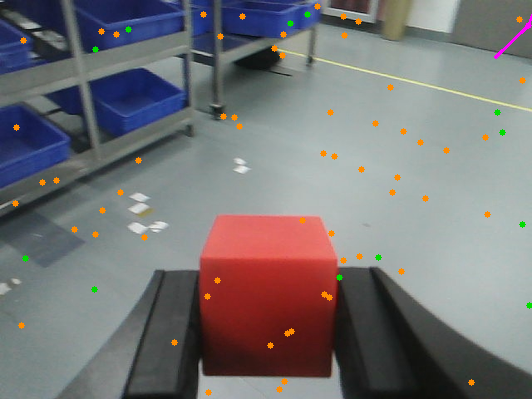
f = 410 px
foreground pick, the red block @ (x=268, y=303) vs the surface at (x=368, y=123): red block @ (x=268, y=303)
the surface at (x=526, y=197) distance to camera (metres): 1.97
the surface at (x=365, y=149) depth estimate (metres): 2.29
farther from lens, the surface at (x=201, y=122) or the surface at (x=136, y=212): surface at (x=201, y=122)
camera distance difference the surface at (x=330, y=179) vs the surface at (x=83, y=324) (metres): 0.77
